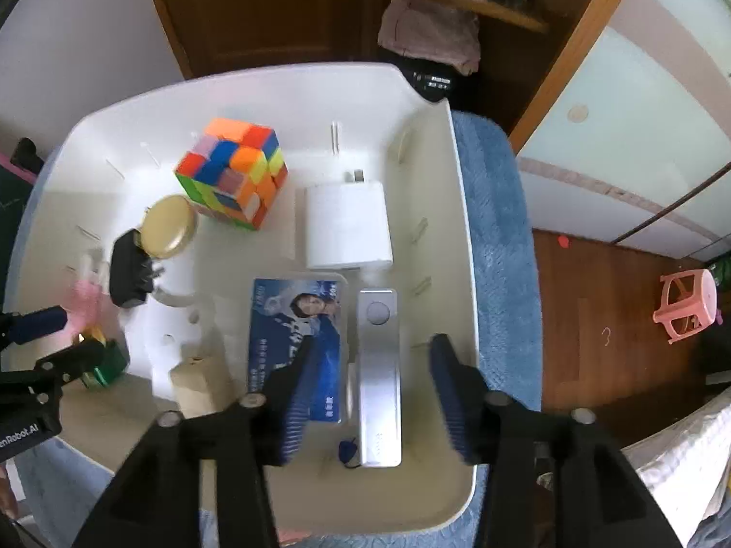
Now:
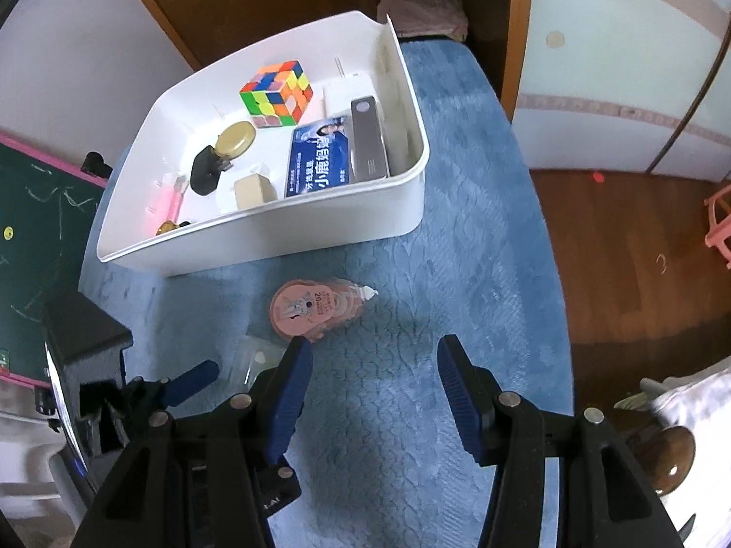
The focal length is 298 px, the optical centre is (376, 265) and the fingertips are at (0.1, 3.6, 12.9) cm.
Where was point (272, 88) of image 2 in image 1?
[226, 186]
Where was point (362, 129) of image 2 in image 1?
[370, 359]
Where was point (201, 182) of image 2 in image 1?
[121, 300]
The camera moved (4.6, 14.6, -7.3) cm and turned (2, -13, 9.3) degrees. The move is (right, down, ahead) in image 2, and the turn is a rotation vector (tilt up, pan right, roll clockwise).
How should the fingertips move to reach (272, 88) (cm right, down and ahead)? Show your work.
In image 1: (226, 186)
Lens distortion: too large to triangulate
Estimated depth ≈ 24.4 cm
Right of the camera ≈ -10.2 cm
Down from the camera ≈ -17.6 cm
Offset = (right, down, depth) - fingertips = (-10.2, -17.6, 24.4) - (0.1, 3.6, 12.9) = (-10.3, -21.2, 11.5) cm
Between the fingers? no
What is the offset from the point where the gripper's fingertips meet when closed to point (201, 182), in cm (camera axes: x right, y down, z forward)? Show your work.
In image 1: (121, 300)
Lens distortion: too large to triangulate
Estimated depth ≈ 26.8 cm
Right of the camera ≈ -18.6 cm
Down from the camera ≈ -8.8 cm
Offset = (right, down, depth) - fingertips = (-18.6, -8.8, 26.8) - (0.1, 3.6, 12.9) = (-18.7, -12.4, 13.9) cm
Between the fingers? no
